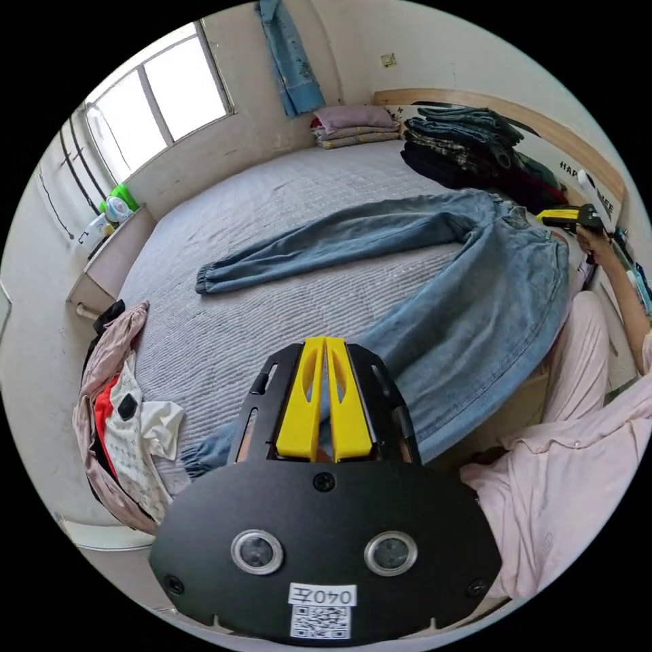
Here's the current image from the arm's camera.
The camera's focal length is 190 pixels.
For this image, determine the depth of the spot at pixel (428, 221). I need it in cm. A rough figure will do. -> 42 cm.
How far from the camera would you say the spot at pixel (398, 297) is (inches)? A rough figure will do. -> 15 in.
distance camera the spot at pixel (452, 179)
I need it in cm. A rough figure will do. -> 57 cm.
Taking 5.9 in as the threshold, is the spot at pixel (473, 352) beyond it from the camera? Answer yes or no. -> Yes.
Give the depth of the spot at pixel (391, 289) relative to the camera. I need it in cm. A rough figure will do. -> 39 cm.
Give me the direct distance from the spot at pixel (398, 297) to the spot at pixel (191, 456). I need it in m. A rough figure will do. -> 0.50 m.
